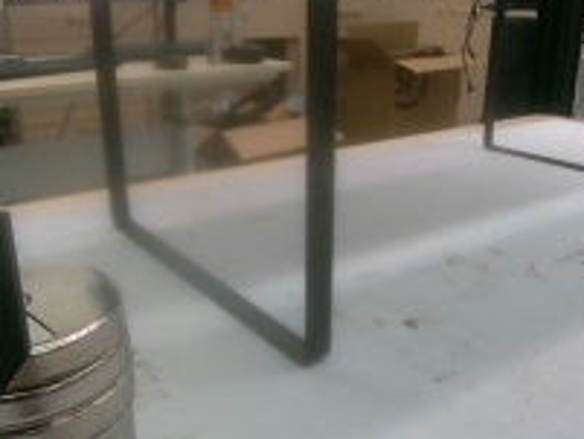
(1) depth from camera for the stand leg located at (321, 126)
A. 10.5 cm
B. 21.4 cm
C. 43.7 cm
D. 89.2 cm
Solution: B
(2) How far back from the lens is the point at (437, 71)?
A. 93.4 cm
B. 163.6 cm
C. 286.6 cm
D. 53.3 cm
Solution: C
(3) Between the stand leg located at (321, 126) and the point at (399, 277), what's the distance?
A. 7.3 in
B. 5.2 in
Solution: B
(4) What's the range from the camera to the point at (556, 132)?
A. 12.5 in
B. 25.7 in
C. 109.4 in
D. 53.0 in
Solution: B
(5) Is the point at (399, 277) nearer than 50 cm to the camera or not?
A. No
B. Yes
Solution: B
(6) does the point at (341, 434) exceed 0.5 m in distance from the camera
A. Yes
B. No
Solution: B
